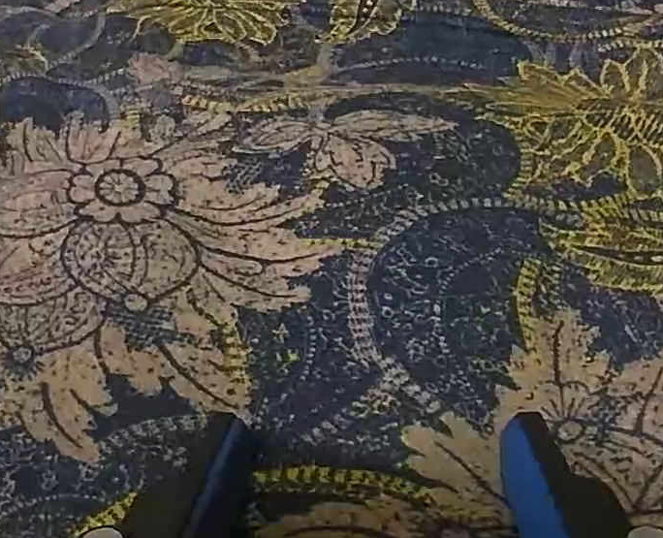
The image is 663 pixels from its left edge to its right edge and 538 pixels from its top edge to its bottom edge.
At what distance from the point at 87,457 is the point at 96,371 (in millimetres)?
20

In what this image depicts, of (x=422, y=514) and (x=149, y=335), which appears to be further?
(x=149, y=335)

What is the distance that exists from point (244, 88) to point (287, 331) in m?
0.098

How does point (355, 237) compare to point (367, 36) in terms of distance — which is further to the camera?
point (367, 36)

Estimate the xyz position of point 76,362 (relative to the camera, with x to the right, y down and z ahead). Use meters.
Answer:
(-0.058, 0.021, 0.126)

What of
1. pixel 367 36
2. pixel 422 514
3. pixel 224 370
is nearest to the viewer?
pixel 422 514

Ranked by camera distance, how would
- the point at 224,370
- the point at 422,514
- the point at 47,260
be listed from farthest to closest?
the point at 47,260 > the point at 224,370 > the point at 422,514

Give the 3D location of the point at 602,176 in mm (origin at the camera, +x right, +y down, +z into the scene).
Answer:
(74, -25, 150)

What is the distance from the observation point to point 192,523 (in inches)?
3.13

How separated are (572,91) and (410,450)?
0.424 ft

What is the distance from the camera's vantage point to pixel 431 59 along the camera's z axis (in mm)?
193

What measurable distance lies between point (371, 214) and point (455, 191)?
2.3 cm

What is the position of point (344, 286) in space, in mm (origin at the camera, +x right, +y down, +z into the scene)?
(3, 4, 136)

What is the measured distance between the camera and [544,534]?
8.1 centimetres

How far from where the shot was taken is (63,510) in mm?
103

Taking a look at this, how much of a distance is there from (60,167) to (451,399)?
5.42 inches

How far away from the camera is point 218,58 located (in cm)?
20.9

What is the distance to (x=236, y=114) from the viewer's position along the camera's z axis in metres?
0.181

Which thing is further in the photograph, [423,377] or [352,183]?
[352,183]

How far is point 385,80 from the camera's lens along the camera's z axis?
18.5 cm

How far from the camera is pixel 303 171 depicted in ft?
0.527

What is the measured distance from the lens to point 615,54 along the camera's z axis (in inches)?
7.27

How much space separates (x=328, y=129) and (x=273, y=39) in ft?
0.227
